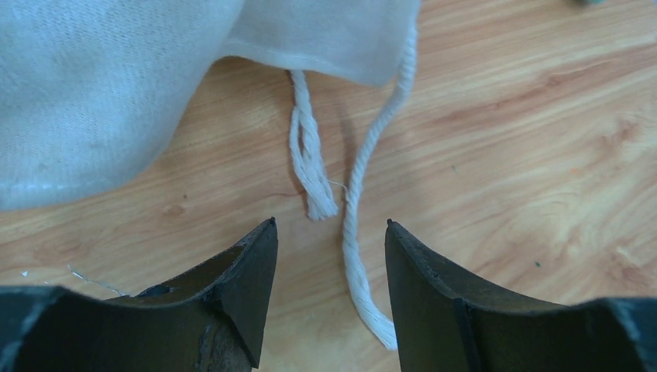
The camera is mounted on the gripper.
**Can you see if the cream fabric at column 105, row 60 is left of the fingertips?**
Yes.

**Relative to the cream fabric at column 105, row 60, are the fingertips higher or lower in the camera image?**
Lower.

